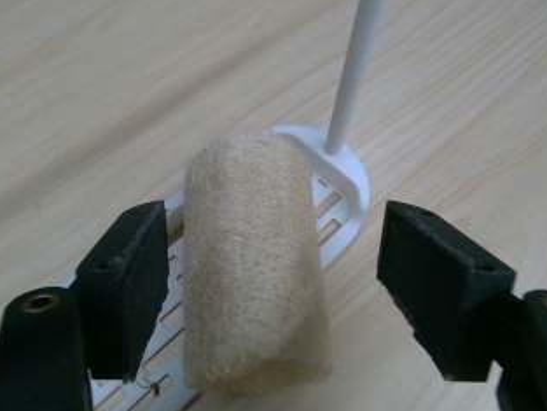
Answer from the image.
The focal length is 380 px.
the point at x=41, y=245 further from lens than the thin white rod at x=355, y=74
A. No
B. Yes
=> B
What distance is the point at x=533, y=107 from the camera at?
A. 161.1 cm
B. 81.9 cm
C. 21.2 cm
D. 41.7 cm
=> C
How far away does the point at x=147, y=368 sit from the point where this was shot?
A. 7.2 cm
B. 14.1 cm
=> B
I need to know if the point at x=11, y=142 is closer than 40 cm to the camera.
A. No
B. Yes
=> B
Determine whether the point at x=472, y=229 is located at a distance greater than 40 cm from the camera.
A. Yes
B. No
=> B
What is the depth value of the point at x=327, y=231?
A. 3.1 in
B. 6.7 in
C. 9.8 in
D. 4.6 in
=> B
